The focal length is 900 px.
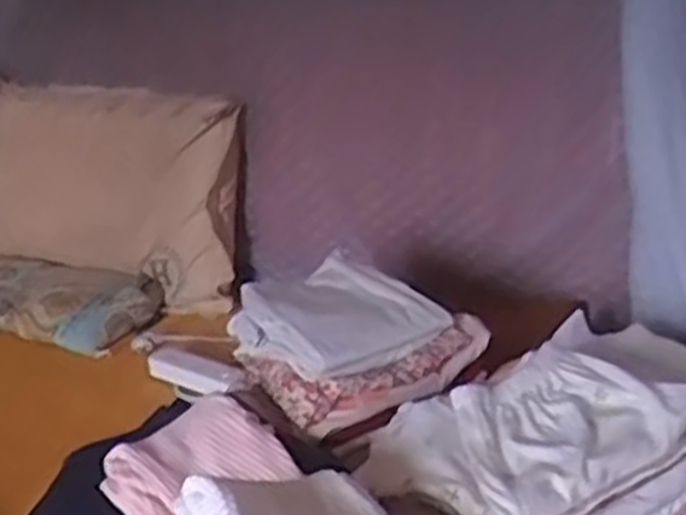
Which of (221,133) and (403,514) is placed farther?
(221,133)

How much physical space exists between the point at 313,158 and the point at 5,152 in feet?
2.278

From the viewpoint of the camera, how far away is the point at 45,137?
66.94 inches

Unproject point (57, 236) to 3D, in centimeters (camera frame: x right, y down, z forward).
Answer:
(-56.5, -4.2, 176.9)

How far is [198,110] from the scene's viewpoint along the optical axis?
148.3 centimetres

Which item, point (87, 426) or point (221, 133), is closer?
point (87, 426)

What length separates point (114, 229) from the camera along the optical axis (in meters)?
1.662

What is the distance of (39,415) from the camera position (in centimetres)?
135.0

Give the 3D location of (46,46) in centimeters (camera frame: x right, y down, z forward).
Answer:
(-59.7, -42.5, 180.0)

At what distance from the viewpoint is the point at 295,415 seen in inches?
36.18

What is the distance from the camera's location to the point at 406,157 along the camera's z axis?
4.206 ft

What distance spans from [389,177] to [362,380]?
0.453 metres

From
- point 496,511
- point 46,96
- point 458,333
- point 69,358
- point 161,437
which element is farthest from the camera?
point 46,96

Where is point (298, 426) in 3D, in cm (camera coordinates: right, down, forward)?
(-4.5, 17.0, 91.2)

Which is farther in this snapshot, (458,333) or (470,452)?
(458,333)

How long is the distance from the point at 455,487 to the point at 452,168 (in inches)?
22.58

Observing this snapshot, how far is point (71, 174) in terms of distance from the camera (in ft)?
5.550

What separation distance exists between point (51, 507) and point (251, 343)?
27.1 centimetres

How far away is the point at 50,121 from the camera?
66.37 inches

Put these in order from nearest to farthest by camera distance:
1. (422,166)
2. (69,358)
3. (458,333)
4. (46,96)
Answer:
1. (458,333)
2. (422,166)
3. (69,358)
4. (46,96)

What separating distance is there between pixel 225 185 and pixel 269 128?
124 mm

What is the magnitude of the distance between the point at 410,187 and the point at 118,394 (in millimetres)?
525

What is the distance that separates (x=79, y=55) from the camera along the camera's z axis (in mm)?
1789
